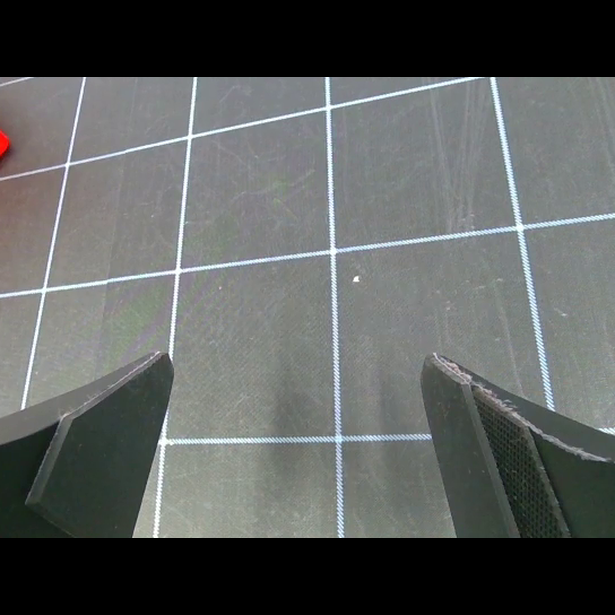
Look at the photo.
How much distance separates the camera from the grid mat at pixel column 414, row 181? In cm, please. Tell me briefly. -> The grid mat at pixel column 414, row 181 sits about 26.7 cm away.
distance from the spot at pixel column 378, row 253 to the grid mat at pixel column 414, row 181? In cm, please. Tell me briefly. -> Roughly 5.1 cm in a straight line.
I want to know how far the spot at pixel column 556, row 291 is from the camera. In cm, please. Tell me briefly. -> Approximately 22.6 cm.
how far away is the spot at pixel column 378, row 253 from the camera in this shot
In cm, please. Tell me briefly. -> The depth is 25.9 cm.
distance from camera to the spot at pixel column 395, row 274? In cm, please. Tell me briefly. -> The camera is 25.2 cm from the spot at pixel column 395, row 274.
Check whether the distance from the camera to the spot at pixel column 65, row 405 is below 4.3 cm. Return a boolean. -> false
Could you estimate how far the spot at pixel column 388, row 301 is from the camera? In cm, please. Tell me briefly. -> I'd estimate 24.8 cm.
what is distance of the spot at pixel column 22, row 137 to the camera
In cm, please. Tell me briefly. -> Somewhere near 37.7 cm.
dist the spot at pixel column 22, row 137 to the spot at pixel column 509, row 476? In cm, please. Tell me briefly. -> That's roughly 44.6 cm.
